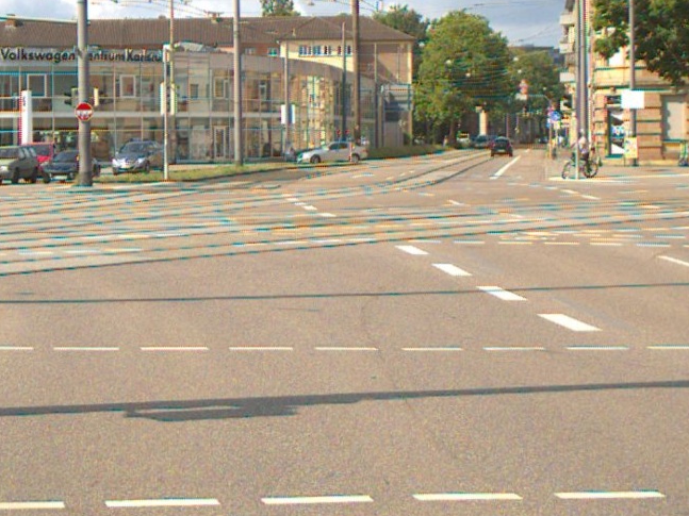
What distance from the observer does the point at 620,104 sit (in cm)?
7997

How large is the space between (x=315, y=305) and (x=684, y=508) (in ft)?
31.7

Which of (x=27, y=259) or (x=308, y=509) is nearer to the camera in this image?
(x=308, y=509)

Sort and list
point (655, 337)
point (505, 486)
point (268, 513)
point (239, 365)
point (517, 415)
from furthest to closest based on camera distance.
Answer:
point (655, 337), point (239, 365), point (517, 415), point (505, 486), point (268, 513)

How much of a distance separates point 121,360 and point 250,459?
4.10 meters

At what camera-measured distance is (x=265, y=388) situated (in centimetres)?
1129

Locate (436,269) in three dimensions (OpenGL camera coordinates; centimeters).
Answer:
(113, -13, -2191)

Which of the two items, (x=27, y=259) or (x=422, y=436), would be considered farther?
(x=27, y=259)

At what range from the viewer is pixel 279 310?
16856mm

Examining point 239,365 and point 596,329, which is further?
point 596,329

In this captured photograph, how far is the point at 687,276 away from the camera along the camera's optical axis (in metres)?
21.7

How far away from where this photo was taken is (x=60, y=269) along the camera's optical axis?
21.1 metres

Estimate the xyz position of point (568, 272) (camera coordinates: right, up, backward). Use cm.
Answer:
(272, -16, -2170)

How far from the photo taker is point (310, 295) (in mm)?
18489

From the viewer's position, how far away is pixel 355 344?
14059 millimetres

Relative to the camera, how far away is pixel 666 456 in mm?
9202

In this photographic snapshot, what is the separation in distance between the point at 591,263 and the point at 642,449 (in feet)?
46.2

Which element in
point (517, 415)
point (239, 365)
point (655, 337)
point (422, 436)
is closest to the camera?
point (422, 436)

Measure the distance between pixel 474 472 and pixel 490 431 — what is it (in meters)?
1.20

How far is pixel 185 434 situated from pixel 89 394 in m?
1.60

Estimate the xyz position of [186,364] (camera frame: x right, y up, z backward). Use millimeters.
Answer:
(-1147, -740, -12530)

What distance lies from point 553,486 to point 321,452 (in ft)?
4.33

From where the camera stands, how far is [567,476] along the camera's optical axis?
27.7ft
